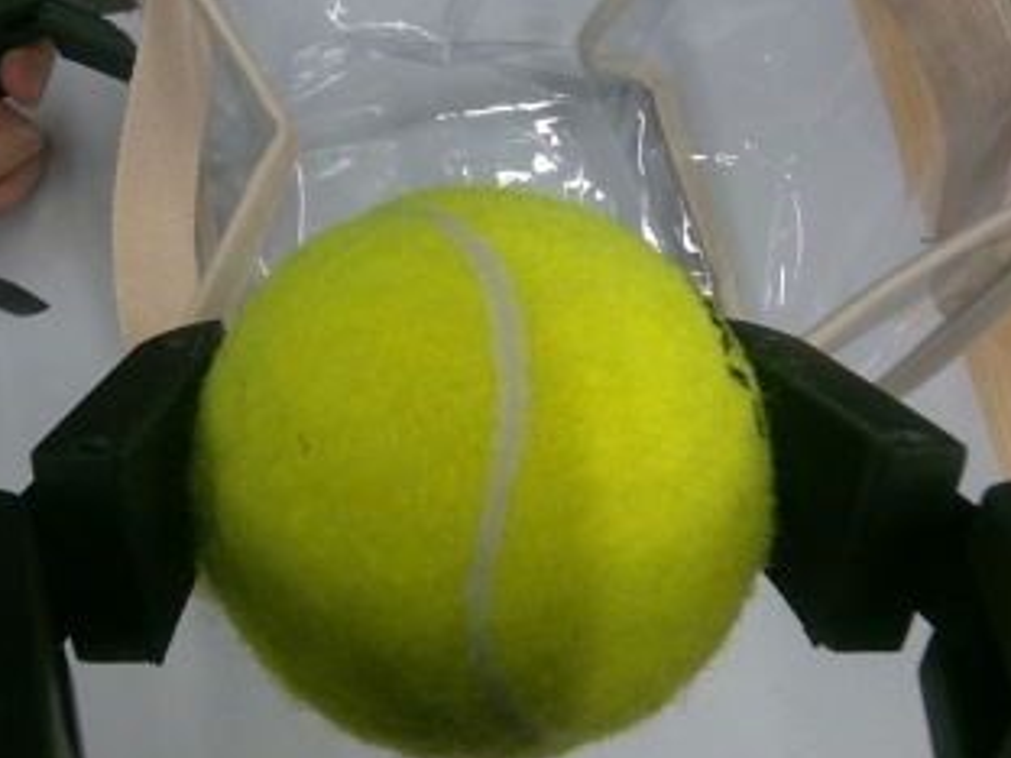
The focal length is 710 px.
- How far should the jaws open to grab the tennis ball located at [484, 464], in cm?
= 6.5
